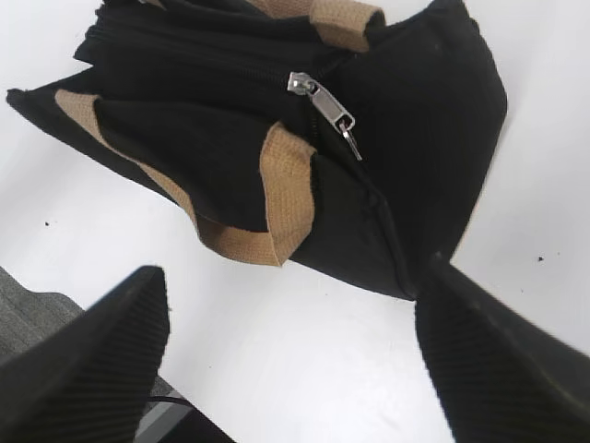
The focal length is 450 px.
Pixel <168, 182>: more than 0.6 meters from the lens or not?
no
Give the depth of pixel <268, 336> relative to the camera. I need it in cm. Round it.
38
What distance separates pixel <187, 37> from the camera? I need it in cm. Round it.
22
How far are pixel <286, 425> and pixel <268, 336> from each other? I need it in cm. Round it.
7
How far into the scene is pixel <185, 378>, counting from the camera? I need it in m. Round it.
0.41
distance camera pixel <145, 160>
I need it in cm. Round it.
28
